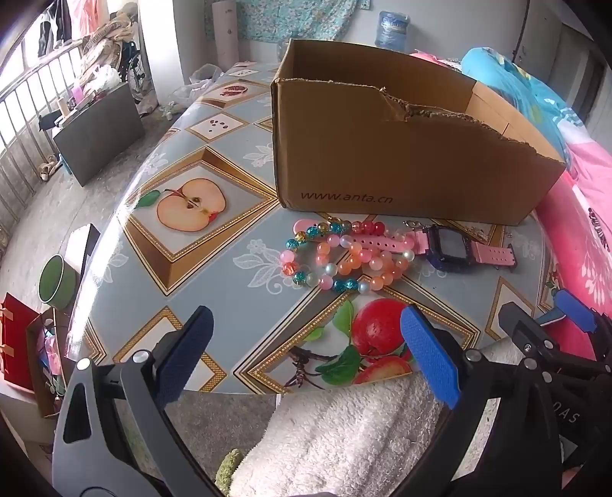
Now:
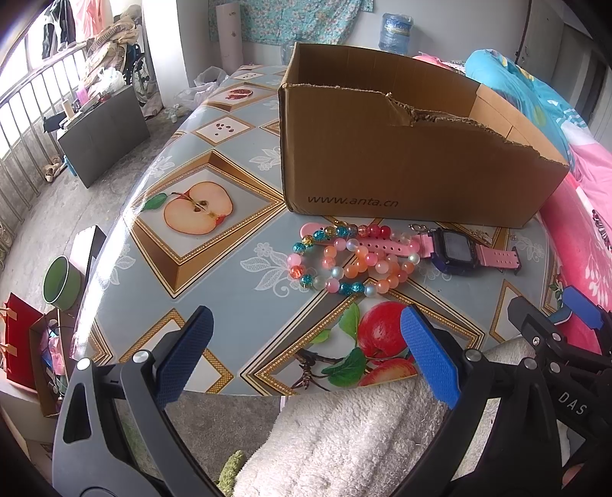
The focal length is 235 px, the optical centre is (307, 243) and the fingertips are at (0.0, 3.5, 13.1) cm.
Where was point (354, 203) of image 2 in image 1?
[348, 200]
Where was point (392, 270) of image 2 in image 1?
[386, 267]
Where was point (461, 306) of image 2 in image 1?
[456, 303]
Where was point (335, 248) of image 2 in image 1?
[328, 244]
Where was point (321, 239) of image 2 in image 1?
[314, 235]
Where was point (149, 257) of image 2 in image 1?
[142, 255]
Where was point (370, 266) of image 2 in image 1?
[363, 262]
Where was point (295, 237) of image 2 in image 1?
[288, 234]
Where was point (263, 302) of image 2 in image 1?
[256, 299]
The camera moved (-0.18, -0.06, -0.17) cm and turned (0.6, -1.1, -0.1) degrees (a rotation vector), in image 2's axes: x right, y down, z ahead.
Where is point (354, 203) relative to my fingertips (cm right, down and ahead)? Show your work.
Same point in image 1: (348, 200)
Lens distortion: small
With the camera's turn undone = (348, 200) rotated by (-0.6, 1.1, 0.1) degrees = (353, 202)
Parallax in x = 353 - 354 = -1 px, too small to triangulate
Depth by eye ~ 19.0 cm
Right of the camera = (x - centre x) * depth / focal length = (354 - 307) * 19.0 / 235 = 3.8 cm
Down from the camera = (y - centre y) * depth / focal length = (203 - 243) * 19.0 / 235 = -3.2 cm
From the fingertips = (right, down, depth) - fingertips = (3.8, -3.2, 19.0) - (0.0, 3.5, 13.1) = (3.8, -6.7, 5.9) cm
Between the fingers? no
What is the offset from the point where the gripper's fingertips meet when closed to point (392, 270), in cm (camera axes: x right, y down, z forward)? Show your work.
Same point in image 1: (386, 267)
Lens distortion: small
With the camera's turn undone = (386, 267) rotated by (-0.6, 1.1, 0.1) degrees = (391, 270)
Parallax in x = 391 - 392 = -1 px, too small to triangulate
Depth by eye ~ 16.6 cm
Right of the camera ~ 6.3 cm
Down from the camera ~ 2.0 cm
From the fingertips = (right, down, depth) - fingertips = (6.3, 2.0, 16.6) - (0.0, 3.5, 13.1) = (6.3, -1.5, 3.5) cm
Between the fingers? no
